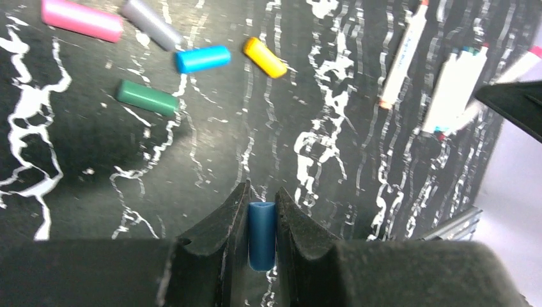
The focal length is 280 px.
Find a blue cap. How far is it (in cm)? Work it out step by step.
Location: (262, 215)
Edges: (262, 202), (262, 270)
Size in the image = 270 − 202 = 68 px
Actual size ≈ 2.9 cm
Distance = focal length × actual size ÷ size in the image = 280 × 2.9 ÷ 68 = 11.9 cm
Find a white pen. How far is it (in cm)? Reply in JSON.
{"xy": [417, 23], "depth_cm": 27.8}
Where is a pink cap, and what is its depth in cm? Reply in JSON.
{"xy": [66, 15], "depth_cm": 12.4}
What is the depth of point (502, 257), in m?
0.62
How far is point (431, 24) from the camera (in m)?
0.30
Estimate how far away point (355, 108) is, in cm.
27.2
